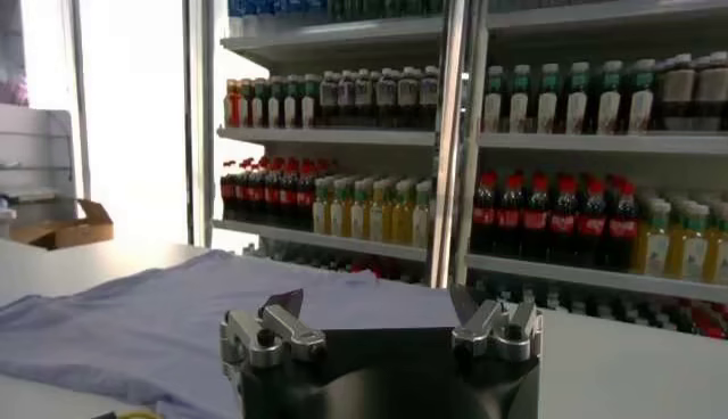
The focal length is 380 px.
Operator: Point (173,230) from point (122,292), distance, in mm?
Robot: They're about 2424 mm apart.
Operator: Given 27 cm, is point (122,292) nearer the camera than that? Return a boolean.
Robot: False
